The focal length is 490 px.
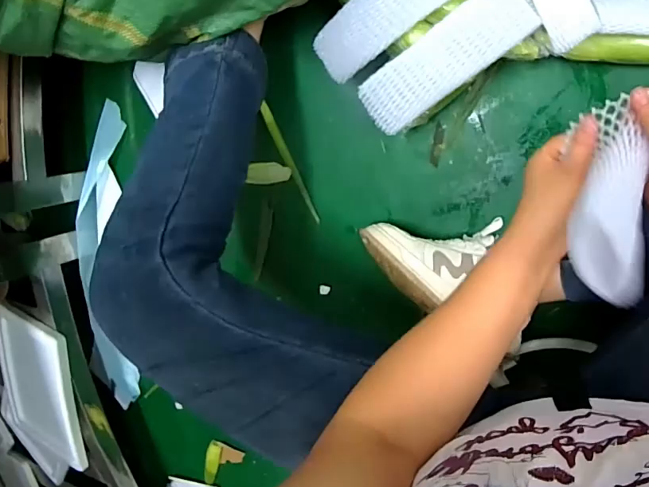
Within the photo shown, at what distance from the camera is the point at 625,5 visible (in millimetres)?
429

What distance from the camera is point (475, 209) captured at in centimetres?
63.0

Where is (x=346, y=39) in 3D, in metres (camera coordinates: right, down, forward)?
(0.019, -0.234, 0.535)

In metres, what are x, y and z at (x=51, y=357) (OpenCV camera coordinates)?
(-0.510, 0.226, 0.782)

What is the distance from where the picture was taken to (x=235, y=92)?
537mm

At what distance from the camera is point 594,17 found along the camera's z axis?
41.8 centimetres

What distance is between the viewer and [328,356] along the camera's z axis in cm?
45.9

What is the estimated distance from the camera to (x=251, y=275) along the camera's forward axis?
2.580 ft

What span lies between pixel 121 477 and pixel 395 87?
0.95 m

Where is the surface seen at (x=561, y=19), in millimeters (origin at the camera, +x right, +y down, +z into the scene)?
(230, -221, 407)

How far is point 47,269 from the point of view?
806mm

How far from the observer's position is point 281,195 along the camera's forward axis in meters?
0.73

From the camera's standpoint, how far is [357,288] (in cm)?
71.8
